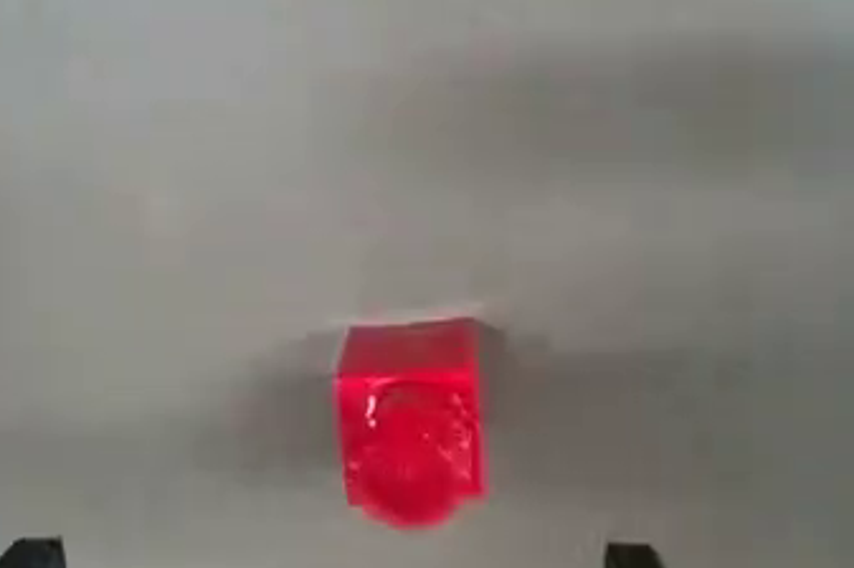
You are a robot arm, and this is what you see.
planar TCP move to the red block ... 1.1 cm to the right, then 0.5 cm up
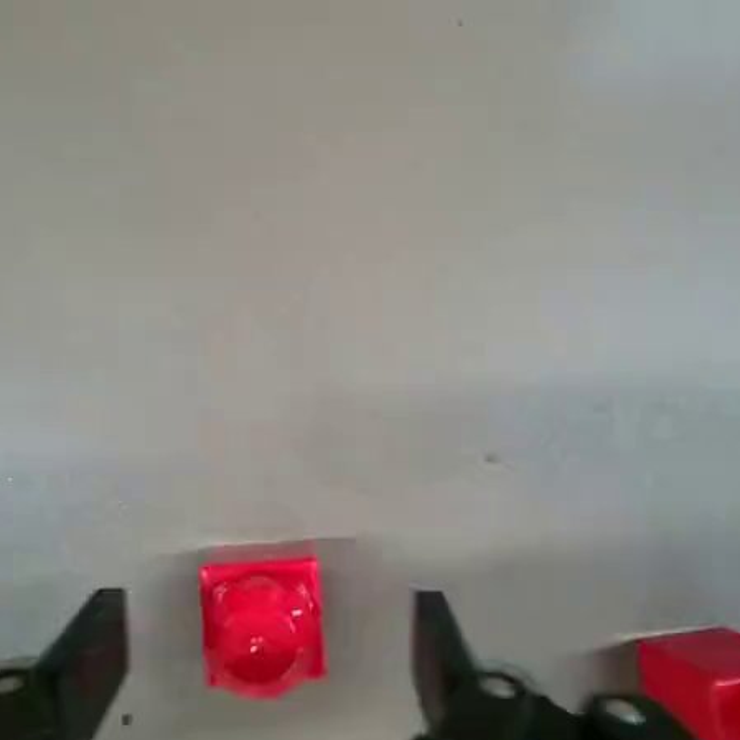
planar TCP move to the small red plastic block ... 0.3 cm to the left, then 0.2 cm down
